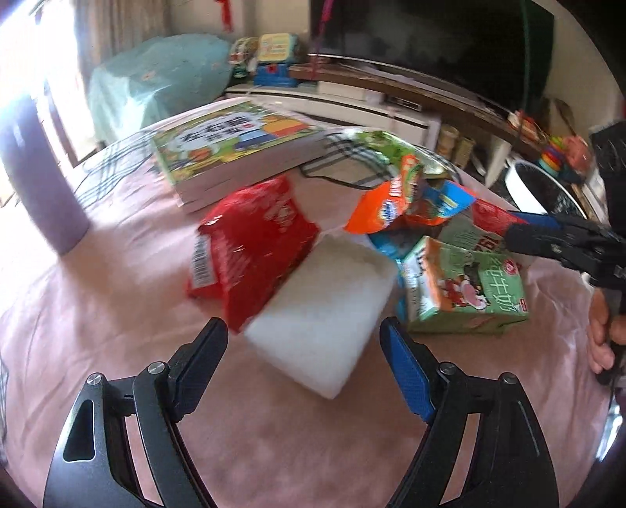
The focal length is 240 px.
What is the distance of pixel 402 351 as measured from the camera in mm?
84

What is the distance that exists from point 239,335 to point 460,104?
1.155 m

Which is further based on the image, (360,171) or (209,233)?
(360,171)

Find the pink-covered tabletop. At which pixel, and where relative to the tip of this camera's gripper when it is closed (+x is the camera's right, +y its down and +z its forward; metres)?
(117, 313), offset (-0.128, 0.005, -0.001)

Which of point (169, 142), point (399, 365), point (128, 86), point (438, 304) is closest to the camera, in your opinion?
point (399, 365)

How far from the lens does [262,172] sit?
0.693 ft

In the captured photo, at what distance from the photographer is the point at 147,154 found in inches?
10.49

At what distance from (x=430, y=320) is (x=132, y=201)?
0.915 feet

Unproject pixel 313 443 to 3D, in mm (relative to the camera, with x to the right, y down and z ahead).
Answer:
(6, 92, 92)

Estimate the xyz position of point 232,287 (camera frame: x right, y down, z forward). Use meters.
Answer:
(-0.033, 0.015, 0.112)

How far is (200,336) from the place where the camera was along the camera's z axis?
0.290ft

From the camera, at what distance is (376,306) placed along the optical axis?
0.107 meters

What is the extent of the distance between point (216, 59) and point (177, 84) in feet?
1.011

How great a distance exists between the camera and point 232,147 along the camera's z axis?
7.98 inches

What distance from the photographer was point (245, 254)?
0.381 feet

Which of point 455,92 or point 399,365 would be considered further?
point 455,92

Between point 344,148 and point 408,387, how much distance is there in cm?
25.2

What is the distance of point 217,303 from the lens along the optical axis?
139 millimetres

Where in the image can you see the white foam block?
[321,309]
